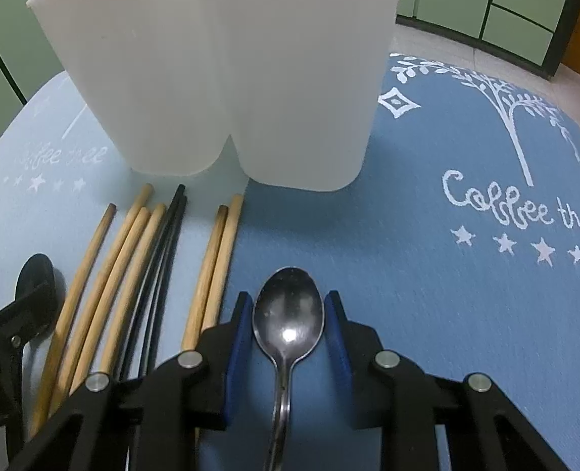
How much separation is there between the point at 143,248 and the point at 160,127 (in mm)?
59

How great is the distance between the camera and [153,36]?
87mm

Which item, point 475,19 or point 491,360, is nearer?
point 491,360

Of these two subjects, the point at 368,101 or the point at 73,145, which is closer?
the point at 368,101

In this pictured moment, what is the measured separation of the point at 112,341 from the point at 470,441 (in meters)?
0.138

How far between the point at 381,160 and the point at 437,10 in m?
1.601

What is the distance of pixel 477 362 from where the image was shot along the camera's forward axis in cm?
10.7

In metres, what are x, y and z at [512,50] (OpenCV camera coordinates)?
(1.144, -0.935, 1.066)

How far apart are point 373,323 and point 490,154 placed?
13.2 cm

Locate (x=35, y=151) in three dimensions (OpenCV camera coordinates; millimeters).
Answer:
(-223, -71, 195)

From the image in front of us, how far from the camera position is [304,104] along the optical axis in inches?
4.16

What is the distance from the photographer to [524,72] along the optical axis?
1095 mm

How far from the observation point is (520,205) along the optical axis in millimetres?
142

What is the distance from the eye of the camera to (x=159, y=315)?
0.414ft

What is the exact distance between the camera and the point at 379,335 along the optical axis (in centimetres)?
11.8

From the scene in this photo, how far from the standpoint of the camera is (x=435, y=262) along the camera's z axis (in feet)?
0.430

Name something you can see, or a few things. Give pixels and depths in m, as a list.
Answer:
- white two-compartment utensil holder (237, 63): 0.095 m
- metal spoon (288, 316): 0.119 m
- mat (490, 300): 0.119 m

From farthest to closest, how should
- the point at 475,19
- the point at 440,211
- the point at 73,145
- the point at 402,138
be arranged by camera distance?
the point at 475,19 > the point at 73,145 > the point at 402,138 > the point at 440,211
